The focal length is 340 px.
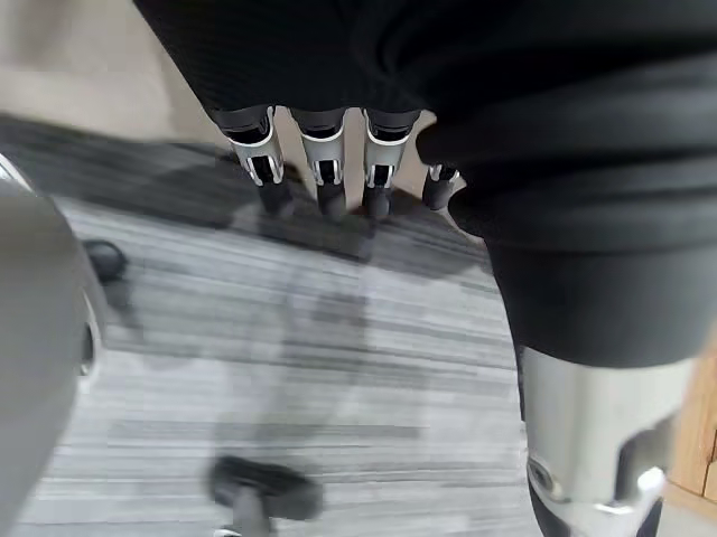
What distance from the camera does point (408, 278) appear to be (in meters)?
0.685

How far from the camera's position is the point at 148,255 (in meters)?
0.511

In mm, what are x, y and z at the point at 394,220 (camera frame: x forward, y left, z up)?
(678, -54, 116)

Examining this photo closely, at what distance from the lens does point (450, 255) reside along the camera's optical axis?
0.729 m

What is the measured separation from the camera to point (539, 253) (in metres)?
0.066

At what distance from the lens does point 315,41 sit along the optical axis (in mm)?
64

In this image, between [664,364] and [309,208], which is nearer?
[664,364]

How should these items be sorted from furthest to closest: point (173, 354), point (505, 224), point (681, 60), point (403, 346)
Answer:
point (403, 346)
point (173, 354)
point (505, 224)
point (681, 60)

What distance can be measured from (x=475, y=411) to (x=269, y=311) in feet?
1.631

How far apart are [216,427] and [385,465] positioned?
0.327m

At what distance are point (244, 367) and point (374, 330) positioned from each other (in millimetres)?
240

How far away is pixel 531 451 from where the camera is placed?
0.089m

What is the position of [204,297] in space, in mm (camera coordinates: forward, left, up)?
(540, 260, -29)

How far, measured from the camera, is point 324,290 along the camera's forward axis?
1.998 feet

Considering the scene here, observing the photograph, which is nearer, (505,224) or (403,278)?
(505,224)

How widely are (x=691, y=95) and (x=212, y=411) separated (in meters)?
0.630

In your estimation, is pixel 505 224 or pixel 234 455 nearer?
pixel 505 224

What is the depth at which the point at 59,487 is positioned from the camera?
48.1 cm

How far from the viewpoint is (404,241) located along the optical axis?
683 millimetres

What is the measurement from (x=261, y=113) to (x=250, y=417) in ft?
1.845

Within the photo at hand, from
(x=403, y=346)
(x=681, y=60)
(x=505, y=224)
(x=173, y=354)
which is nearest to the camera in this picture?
(x=681, y=60)

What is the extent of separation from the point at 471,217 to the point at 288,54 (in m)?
0.050

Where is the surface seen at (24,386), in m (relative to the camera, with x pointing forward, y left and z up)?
(0.138, 0.141, -0.044)
